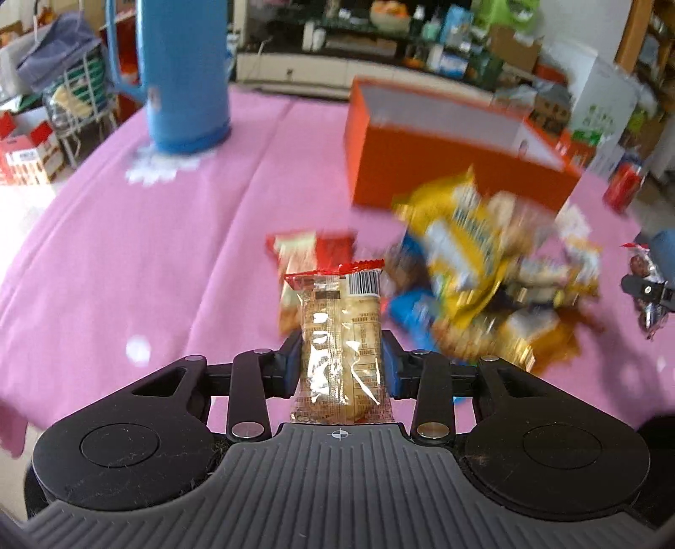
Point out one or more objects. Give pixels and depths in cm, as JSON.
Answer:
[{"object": "open orange box", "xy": [443, 152], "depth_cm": 28.7}, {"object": "pink table", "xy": [148, 237], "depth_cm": 27.8}, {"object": "tall blue flask", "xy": [186, 72], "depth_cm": 30.2}]

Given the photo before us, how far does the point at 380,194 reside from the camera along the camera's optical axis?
328 millimetres

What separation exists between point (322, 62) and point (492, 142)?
123.7 cm

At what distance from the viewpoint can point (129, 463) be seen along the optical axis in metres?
0.042

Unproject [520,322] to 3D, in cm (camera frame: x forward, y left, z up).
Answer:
(21.5, -13.7, -4.4)

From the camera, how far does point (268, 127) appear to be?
0.449 metres

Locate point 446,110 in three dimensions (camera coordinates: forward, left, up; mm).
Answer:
(406, -150, 228)

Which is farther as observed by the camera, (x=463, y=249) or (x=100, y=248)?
(x=100, y=248)

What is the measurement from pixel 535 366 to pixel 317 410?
22.3 centimetres

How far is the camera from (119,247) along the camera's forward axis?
26.4 cm

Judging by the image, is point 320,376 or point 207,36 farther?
point 207,36

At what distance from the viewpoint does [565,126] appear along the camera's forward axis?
4.670ft

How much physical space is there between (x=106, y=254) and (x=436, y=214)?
1.029 feet

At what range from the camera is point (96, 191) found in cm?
31.3

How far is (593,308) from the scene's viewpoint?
11.62 inches

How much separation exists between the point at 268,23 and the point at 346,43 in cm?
44.0

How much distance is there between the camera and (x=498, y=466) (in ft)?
0.152

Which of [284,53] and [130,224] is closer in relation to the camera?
[130,224]
